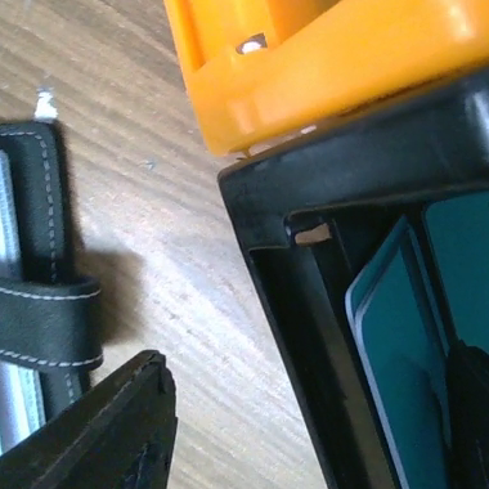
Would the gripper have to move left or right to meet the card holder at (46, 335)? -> Left
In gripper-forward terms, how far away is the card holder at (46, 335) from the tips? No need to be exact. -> About 22 mm
